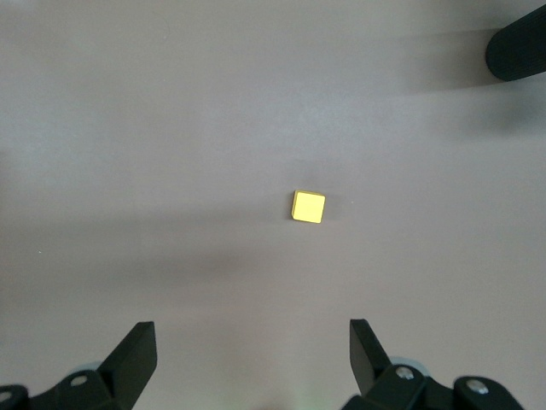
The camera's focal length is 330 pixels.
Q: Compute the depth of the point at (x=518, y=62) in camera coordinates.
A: 53.7 cm
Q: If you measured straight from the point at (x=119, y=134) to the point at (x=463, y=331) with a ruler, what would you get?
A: 79.5 cm
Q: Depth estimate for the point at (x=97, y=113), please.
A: 60.4 cm
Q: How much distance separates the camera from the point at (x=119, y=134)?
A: 61.1 cm
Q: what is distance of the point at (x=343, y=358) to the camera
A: 68.9 cm
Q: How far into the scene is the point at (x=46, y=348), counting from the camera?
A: 67.4 cm
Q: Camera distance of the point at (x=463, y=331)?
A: 68.5 cm
